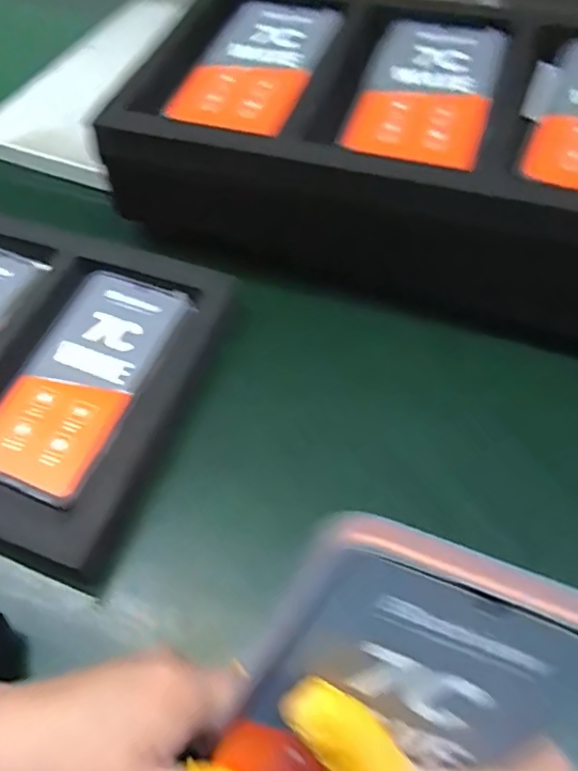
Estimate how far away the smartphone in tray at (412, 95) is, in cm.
38.6
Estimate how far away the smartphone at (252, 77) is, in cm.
41.7
